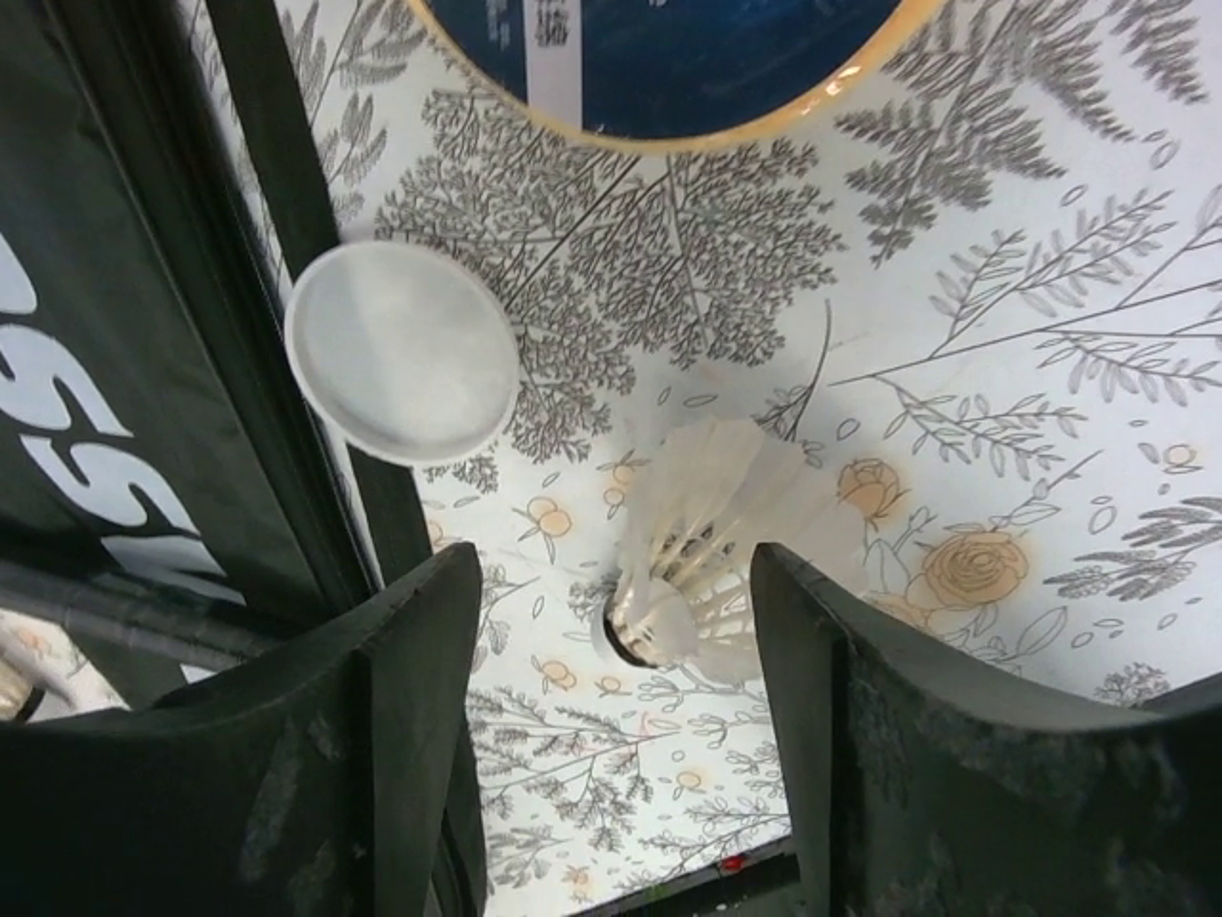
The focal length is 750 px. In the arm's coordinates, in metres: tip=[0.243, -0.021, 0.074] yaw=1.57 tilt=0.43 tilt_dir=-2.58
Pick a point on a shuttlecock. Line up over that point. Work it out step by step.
Shuttlecock: at (728, 488)
Spot straight below the gripper: (669, 423)
Gap right in the image ≈ 0.018 m
Gap up in the image ≈ -0.011 m
Image right, in the arm's axes = (cos(yaw), sin(yaw)) = (cos(1.57), sin(1.57)) = (0.001, 1.000)
Image up, in the arm's axes = (-sin(yaw), cos(yaw)) = (-1.000, 0.001)
Move = gap right * image right + gap up * image up = 0.018 * (0.001, 1.000) + (-0.011) * (-1.000, 0.001) = (0.011, 0.018) m
New position = tip + move = (0.243, -0.021) + (0.011, 0.018) = (0.254, -0.003) m
Length of the move = sqrt(0.011^2 + 0.018^2) = 0.021 m
Lined up before moving (within 0.02 m)? 0.021 >= 0.02, so no
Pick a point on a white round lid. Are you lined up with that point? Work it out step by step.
White round lid: at (401, 348)
Spot straight below the gripper: (669, 423)
Gap right in the image ≈ -0.075 m
Gap up in the image ≈ 0.017 m
Image right, in the arm's axes = (cos(yaw), sin(yaw)) = (cos(1.57), sin(1.57)) = (0.001, 1.000)
Image up, in the arm's axes = (-sin(yaw), cos(yaw)) = (-1.000, 0.001)
Move = gap right * image right + gap up * image up = -0.075 * (0.001, 1.000) + 0.017 * (-1.000, 0.001) = (-0.017, -0.075) m
New position = tip + move = (0.243, -0.021) + (-0.017, -0.075) = (0.226, -0.096) m
Length of the move = sqrt((-0.017)^2 + (-0.075)^2) = 0.077 m
Lined up (within 0.02 m)? 0.077 >= 0.02, so no
